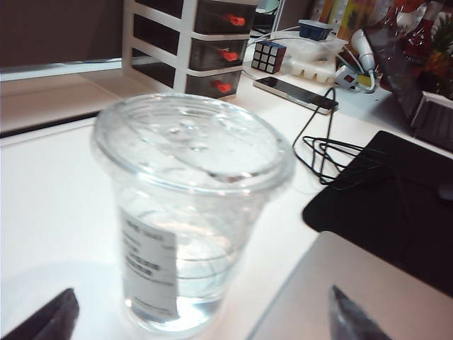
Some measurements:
* **the coffee cup ahead of fingertips along the gripper's pointing direction:** 37 millimetres
* **the coffee cup alignment move from the tool axis:** 9 millimetres to the left and 3 millimetres up
